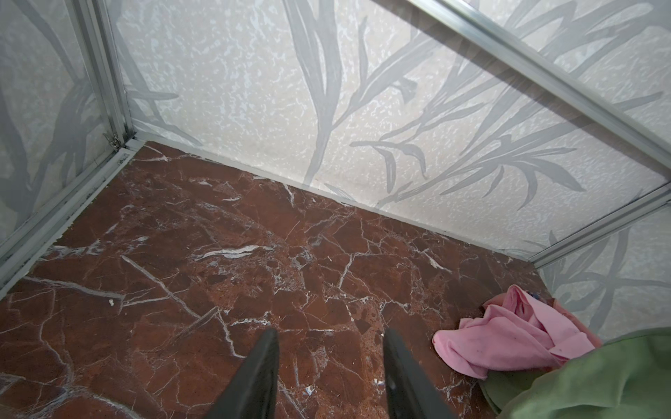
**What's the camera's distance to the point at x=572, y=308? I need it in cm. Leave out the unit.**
69.3

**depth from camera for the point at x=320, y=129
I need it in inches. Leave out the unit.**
19.4

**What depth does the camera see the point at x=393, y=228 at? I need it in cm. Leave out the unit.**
60.0

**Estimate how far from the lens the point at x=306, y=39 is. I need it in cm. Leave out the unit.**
38.4

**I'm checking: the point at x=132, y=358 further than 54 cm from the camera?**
No

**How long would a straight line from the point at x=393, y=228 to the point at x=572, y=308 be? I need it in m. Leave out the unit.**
0.605

